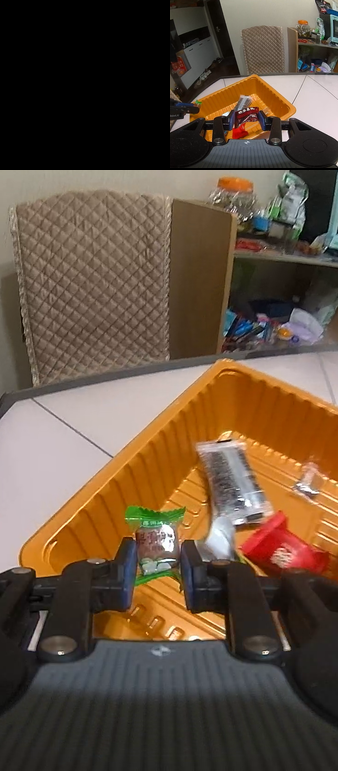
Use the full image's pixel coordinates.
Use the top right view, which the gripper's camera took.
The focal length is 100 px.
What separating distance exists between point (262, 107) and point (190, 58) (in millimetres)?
2201

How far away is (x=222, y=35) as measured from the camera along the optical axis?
256.6 cm

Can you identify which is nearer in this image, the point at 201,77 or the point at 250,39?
the point at 250,39

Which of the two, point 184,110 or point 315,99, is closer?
point 184,110

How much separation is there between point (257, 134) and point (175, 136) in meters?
0.164

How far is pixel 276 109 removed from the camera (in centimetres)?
26.9

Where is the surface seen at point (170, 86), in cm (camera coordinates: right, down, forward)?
(-187.3, 2.0, 157.7)

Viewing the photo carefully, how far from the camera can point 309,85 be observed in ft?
1.192

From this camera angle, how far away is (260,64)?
1.059 metres

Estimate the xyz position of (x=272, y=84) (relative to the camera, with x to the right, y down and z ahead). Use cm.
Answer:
(8.1, 0.0, 40.9)

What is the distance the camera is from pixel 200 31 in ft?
6.850

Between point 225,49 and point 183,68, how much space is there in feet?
4.960

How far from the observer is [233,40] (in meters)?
1.178

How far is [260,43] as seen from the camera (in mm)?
932

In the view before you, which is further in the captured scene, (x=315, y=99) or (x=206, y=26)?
(x=206, y=26)

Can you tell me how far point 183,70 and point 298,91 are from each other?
7.380 ft

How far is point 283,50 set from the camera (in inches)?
36.12
